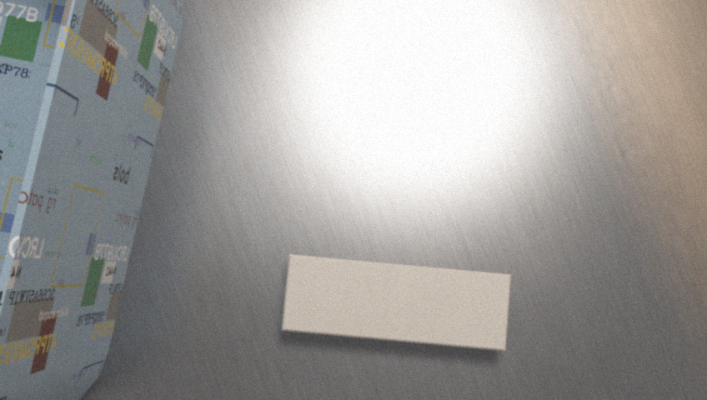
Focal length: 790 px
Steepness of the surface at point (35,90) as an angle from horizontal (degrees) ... 0
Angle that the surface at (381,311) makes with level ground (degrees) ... 0
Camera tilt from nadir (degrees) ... 5
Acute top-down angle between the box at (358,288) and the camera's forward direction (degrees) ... 86
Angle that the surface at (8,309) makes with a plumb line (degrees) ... 0
